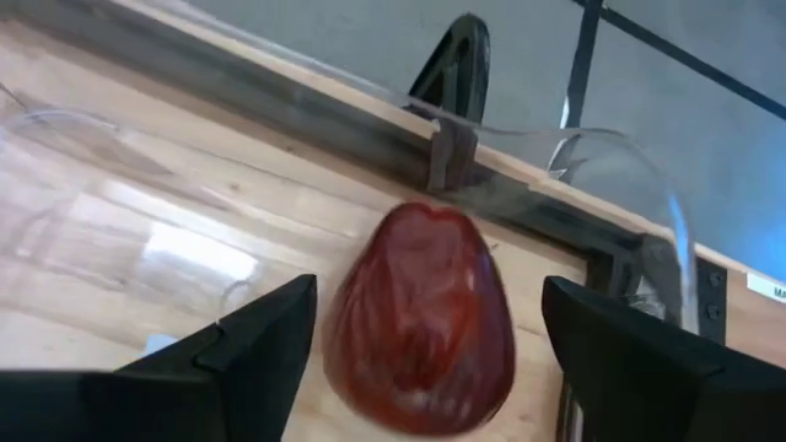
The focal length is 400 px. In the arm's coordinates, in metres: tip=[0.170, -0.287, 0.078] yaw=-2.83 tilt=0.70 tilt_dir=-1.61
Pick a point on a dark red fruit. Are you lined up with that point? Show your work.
Dark red fruit: pixel (424, 322)
Going straight down, the gripper lands at: (400, 301)
Gap right in the image: about 0.007 m
Gap up in the image: about -0.007 m
Image right, in the arm's axes = (cos(yaw), sin(yaw)) = (cos(-2.83), sin(-2.83)) = (-0.952, -0.307)
Image up, in the arm's axes = (-sin(yaw), cos(yaw)) = (0.307, -0.952)
Move = gap right * image right + gap up * image up = 0.007 * (-0.952, -0.307) + (-0.007) * (0.307, -0.952) = (-0.009, 0.005) m
Target = tip + move = (0.170, -0.287) + (-0.009, 0.005) = (0.161, -0.282) m
Length of the move = sqrt((-0.009)^2 + 0.005^2) = 0.010 m
Lined up (within 0.02 m)? 0.010 < 0.02, so yes
